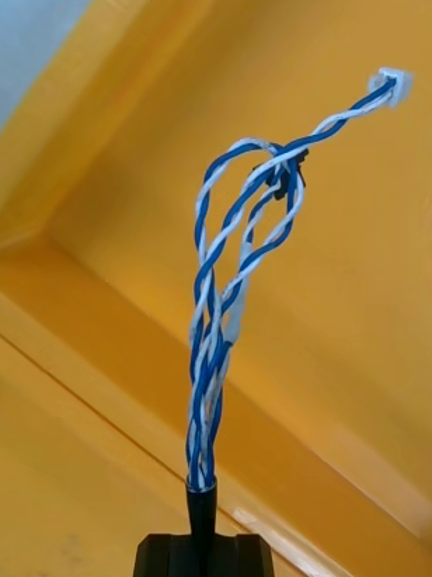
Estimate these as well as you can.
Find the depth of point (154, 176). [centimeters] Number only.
26.0
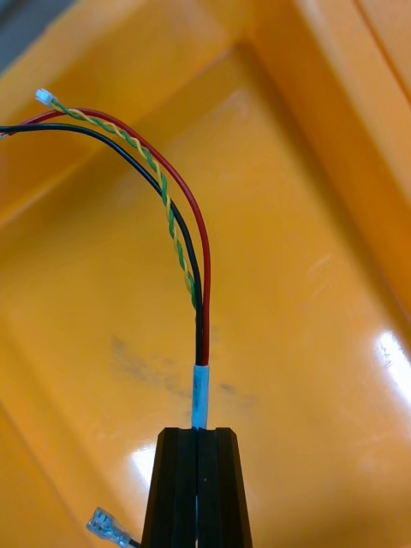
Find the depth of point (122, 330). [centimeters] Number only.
21.2
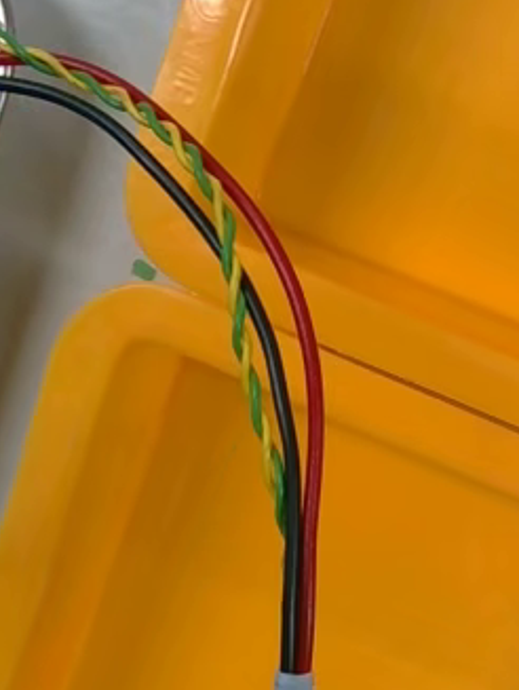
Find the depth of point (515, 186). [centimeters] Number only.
25.1
